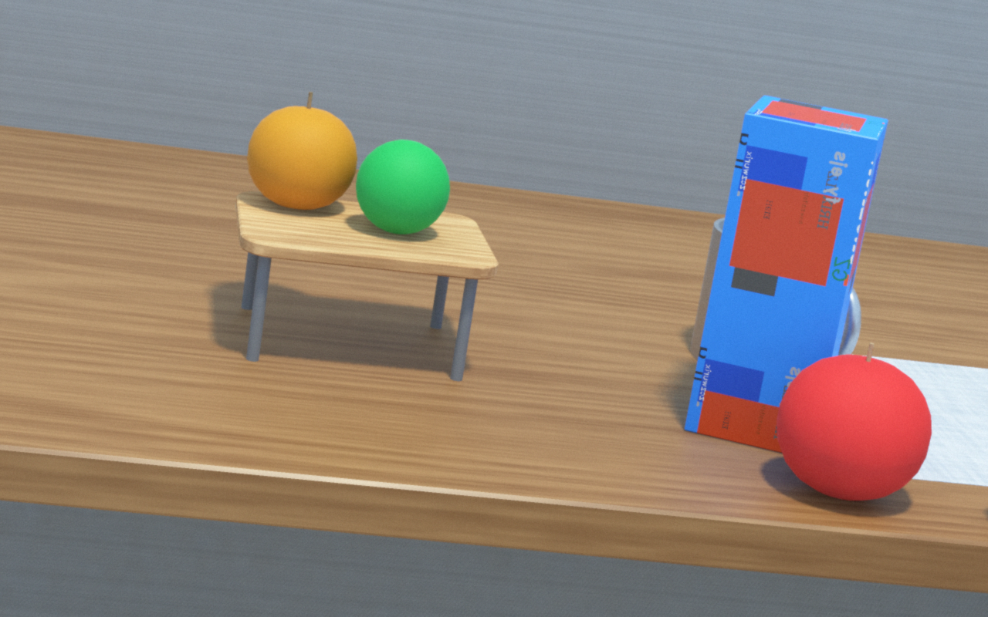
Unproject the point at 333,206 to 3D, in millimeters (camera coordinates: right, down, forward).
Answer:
(-100, -64, 1229)

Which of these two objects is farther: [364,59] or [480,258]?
[364,59]

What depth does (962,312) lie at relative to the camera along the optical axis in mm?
1518

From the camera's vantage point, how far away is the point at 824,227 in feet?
3.60

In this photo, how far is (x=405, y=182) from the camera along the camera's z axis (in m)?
1.15

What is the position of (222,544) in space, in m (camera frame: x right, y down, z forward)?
(-0.243, 0.212, 1.761)

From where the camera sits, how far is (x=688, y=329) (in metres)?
1.35

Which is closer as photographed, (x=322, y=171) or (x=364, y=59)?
(x=322, y=171)

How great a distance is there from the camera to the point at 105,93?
1.63 meters

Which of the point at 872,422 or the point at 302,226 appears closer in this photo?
the point at 872,422

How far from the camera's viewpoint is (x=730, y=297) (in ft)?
3.68

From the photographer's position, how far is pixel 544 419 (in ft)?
3.70

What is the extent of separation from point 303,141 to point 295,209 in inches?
2.05

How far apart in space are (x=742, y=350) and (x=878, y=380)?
0.334 ft

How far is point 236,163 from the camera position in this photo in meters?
1.62

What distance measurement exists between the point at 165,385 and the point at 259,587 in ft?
2.37

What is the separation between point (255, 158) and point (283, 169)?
0.074 ft
